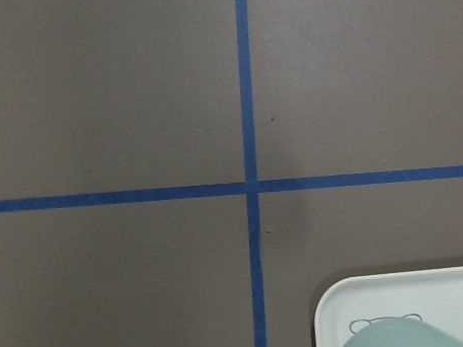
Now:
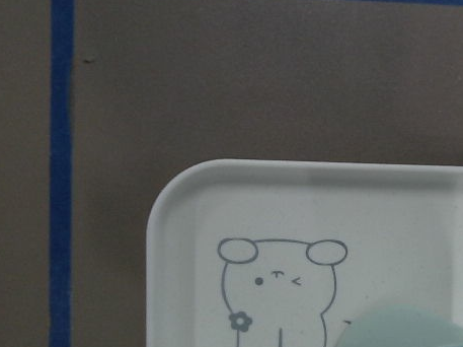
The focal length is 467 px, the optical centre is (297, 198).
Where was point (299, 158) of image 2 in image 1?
[387, 270]
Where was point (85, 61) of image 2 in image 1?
[267, 232]
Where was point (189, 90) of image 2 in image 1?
[323, 241]
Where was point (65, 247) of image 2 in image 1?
[264, 337]
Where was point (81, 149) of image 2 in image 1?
[269, 280]
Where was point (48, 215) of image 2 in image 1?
[253, 320]
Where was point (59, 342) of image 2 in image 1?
out of view
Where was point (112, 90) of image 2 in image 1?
[282, 246]
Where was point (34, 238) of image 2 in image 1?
[247, 334]
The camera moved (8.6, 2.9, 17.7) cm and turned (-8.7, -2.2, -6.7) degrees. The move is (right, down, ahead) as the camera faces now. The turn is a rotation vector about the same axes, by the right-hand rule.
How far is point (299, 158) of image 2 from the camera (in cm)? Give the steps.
Match in image 1: (387, 270)
Lens distortion: small
With the camera's turn undone = (387, 270) rotated by (8.7, 2.2, 6.7) degrees = (400, 210)
Shift in x = 400 - 299 = 101 px
Pixels from centre = 400 - 297 = 103 px
Depth = (focal length * move right - pixels from centre * move ahead) / shift = (467 * 8.6 - 103 * 17.7) / 101 = (4016.2 - 1823.1) / 101 = 2193.1 / 101 = 21.7 cm
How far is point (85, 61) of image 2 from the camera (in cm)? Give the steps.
Match in image 1: (267, 232)
Lens distortion: small
With the camera's turn undone = (267, 232) rotated by (8.7, 2.2, 6.7) degrees = (285, 158)
Shift in x = 285 - 85 = 200 px
Pixels from centre = 285 - 297 = -12 px
Depth = (focal length * move right - pixels from centre * move ahead) / shift = (467 * 8.6 - (-12) * 17.7) / 200 = (4016.2 - (-212.4)) / 200 = 4228.6 / 200 = 21.1 cm
